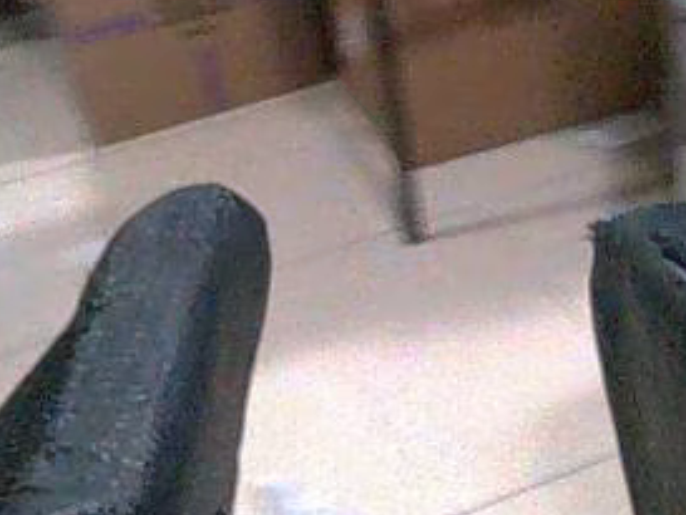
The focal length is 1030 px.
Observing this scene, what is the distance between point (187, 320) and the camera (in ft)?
0.243

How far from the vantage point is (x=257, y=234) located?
0.092m

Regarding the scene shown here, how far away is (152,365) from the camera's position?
0.069m

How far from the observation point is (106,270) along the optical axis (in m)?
0.086
